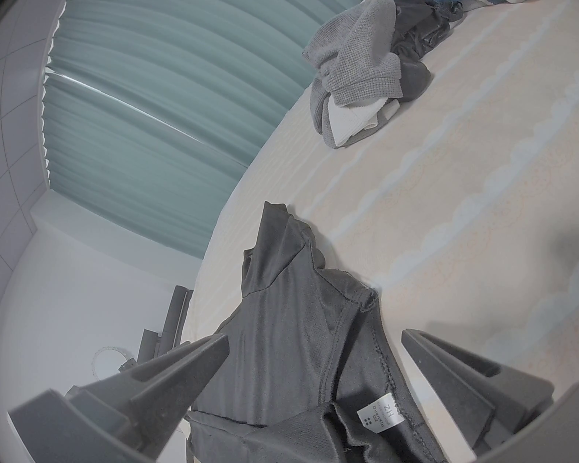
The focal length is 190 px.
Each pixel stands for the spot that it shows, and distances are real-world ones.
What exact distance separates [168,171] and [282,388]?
6.385 ft

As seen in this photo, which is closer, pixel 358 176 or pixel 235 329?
pixel 358 176

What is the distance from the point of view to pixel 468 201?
0.300ft

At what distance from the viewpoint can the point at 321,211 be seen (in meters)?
0.237

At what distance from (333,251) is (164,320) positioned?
256.6 cm

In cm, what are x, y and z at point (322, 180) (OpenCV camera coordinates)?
(4.8, -7.3, 26.8)

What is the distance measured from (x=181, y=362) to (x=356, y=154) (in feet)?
0.838

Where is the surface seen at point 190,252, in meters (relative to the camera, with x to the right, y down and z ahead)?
(-1.341, 0.279, 2.443)

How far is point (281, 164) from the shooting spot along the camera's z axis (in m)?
0.518

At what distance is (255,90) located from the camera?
1151mm

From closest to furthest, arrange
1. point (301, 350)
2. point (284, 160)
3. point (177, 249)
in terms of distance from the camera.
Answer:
1. point (301, 350)
2. point (284, 160)
3. point (177, 249)

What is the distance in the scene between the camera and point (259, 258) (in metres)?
0.283

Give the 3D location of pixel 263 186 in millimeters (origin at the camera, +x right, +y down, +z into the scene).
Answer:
(-82, -140, 588)

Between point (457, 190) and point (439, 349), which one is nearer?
point (439, 349)

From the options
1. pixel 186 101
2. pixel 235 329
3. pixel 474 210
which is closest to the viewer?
pixel 474 210

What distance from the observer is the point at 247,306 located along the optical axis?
0.284 metres

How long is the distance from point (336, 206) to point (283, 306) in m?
0.133

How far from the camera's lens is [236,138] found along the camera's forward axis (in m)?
1.401

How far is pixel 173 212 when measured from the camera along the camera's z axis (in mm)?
1938

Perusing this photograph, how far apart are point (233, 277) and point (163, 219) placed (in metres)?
2.055

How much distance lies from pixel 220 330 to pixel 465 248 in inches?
17.70

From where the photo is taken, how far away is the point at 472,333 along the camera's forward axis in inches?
2.51

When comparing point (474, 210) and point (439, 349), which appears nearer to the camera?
point (439, 349)
